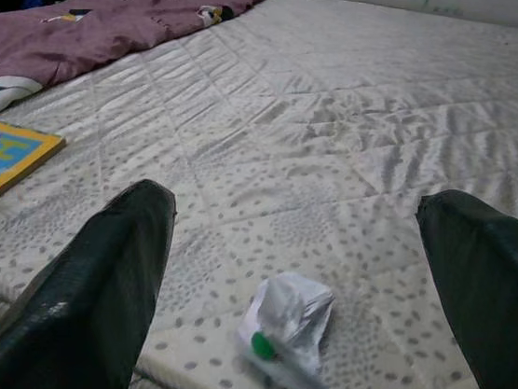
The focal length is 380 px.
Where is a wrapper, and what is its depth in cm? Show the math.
Position in the image: (288, 325)
Endpoints: (275, 382), (318, 282)
Apparent size = √((318 − 275)² + (382 − 282)²) = 109 px
Real size ≈ 7.9 cm
Distance from the camera = focal length × real size ÷ apparent size = 380 × 7.9 ÷ 109 = 27.5 cm
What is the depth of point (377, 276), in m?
0.333
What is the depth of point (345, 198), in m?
0.421
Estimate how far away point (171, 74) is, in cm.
68.3
